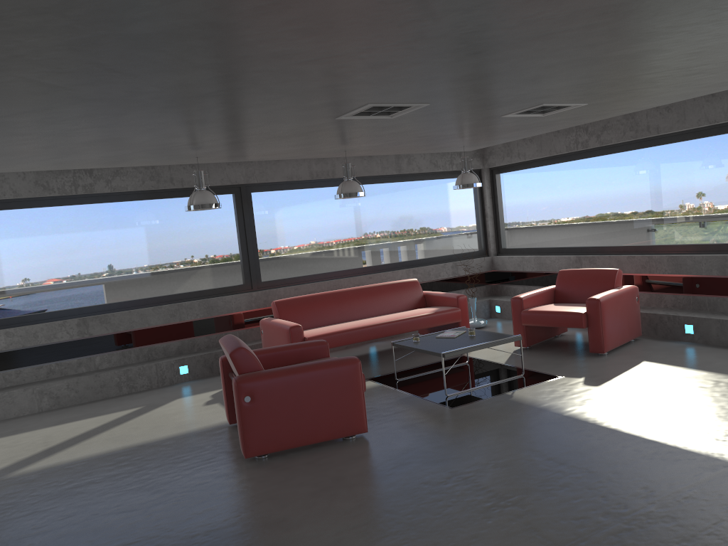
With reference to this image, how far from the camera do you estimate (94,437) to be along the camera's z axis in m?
5.99

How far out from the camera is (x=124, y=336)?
7916mm

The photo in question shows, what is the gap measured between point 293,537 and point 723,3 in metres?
3.62

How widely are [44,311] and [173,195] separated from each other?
6.95 ft

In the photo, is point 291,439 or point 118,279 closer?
point 291,439

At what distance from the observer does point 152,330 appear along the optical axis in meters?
8.08

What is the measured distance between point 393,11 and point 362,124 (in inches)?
118

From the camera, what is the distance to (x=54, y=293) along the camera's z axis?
25.1 feet

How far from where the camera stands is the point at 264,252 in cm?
895

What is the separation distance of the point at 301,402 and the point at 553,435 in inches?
77.1

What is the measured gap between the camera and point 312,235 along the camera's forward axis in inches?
366

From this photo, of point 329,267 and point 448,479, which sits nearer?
point 448,479

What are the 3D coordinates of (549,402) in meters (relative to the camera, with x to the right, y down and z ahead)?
(1.65, 1.16, 5.61)

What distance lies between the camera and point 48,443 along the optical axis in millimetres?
5960

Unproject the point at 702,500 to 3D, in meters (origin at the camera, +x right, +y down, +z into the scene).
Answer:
(1.92, 1.29, 3.58)

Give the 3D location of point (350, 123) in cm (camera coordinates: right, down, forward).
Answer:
(-12, -132, 555)

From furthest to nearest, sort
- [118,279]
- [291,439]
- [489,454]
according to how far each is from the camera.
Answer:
[118,279]
[291,439]
[489,454]

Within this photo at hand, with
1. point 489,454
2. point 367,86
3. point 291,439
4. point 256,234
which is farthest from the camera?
point 256,234

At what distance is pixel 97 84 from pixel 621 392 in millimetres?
4884

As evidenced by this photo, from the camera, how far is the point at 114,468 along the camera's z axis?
508 centimetres

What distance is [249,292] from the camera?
8.74 meters

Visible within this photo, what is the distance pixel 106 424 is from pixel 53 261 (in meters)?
2.40

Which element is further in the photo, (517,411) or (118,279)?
(118,279)
